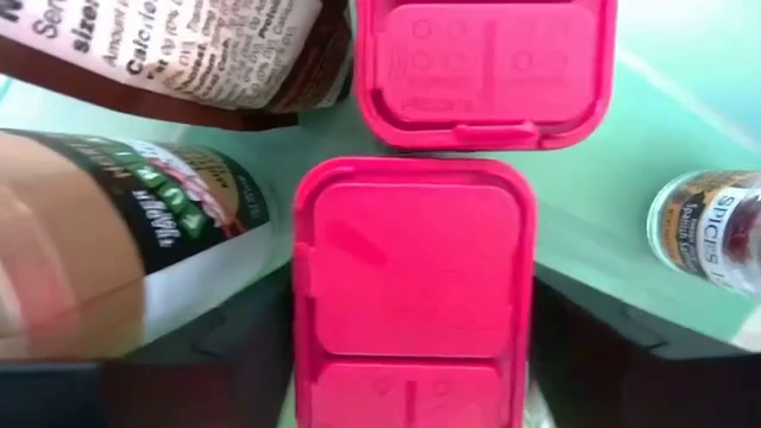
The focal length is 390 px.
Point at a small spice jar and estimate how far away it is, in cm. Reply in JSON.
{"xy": [708, 232], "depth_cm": 12.5}
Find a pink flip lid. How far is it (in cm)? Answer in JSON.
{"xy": [409, 285], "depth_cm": 7.4}
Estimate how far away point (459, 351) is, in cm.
7.6
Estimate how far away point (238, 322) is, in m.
0.068
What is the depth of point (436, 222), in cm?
7.2
